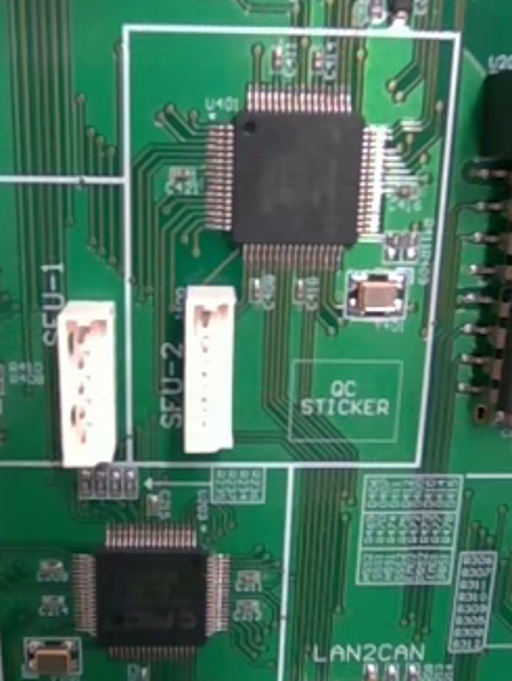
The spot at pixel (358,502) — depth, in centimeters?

7.2

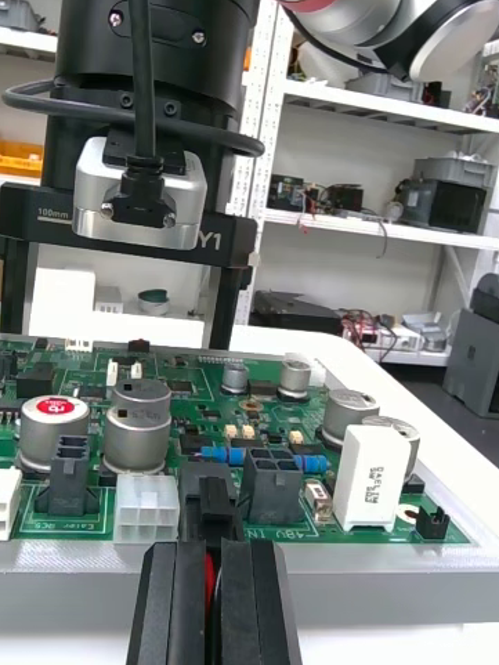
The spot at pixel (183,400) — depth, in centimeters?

21.8

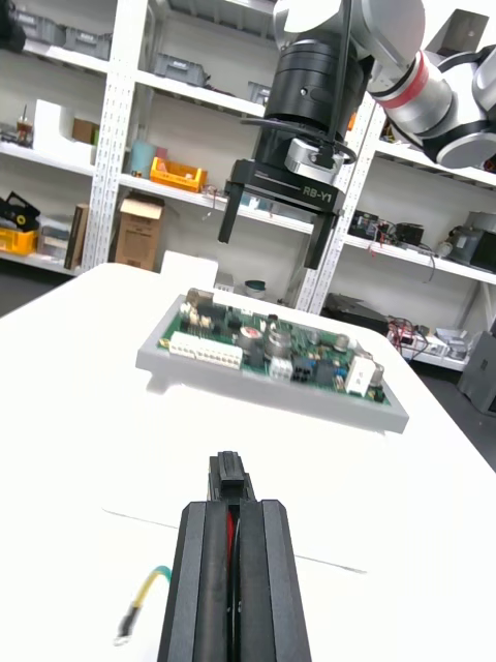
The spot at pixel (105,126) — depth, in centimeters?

232.7

